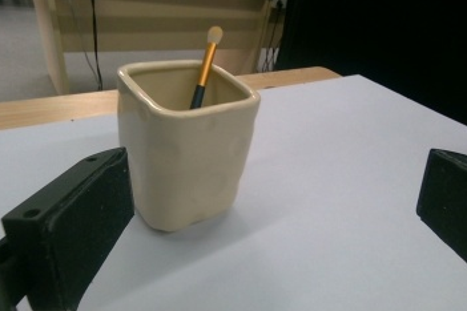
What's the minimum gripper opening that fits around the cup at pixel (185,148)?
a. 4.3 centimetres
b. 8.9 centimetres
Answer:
b
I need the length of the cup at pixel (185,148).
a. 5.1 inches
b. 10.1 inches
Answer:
a
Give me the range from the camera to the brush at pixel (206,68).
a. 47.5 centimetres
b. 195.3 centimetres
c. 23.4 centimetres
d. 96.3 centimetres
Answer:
c
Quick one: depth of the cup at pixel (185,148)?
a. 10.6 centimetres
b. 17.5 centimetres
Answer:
b
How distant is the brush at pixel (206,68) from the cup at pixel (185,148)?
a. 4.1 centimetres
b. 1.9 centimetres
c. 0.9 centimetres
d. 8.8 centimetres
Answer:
d
